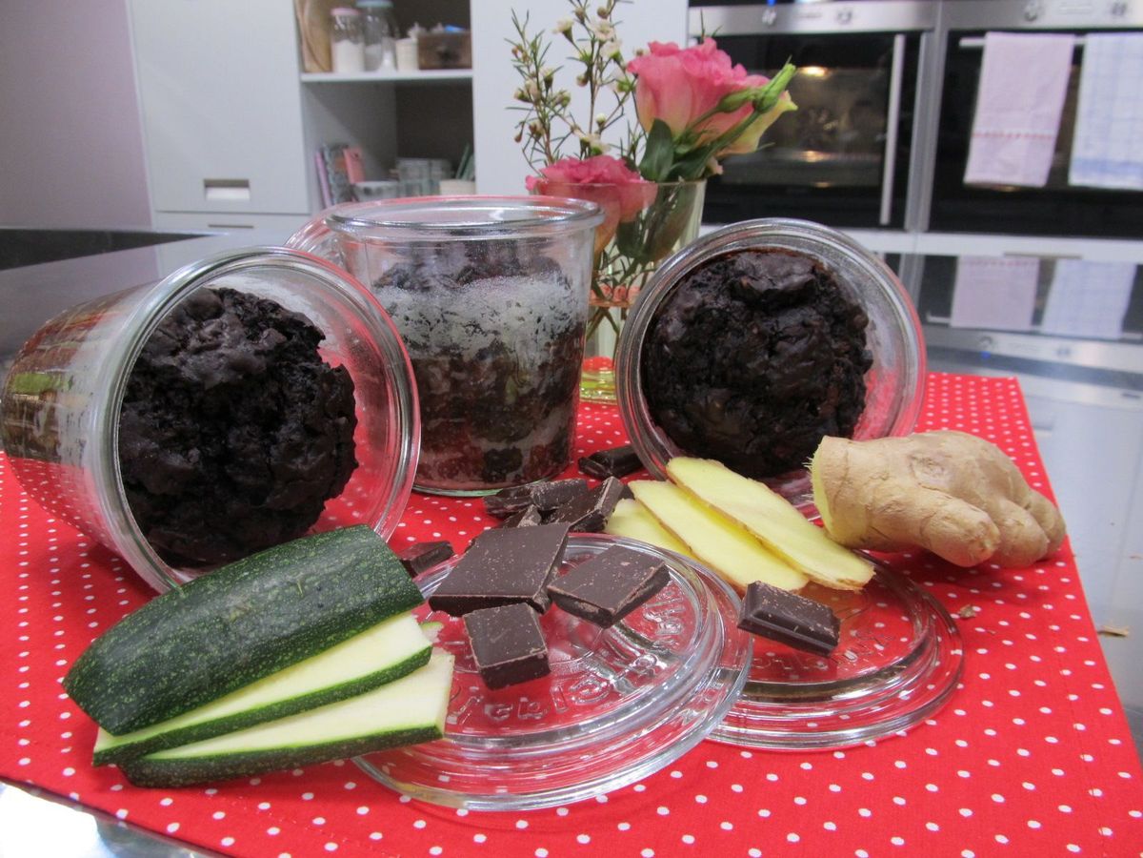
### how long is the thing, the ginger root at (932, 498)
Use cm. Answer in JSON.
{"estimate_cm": 8.5}

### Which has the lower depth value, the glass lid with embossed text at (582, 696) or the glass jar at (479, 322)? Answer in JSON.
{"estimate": "glass lid with embossed text"}

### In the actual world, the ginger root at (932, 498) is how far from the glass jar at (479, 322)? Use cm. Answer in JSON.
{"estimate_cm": 16.9}

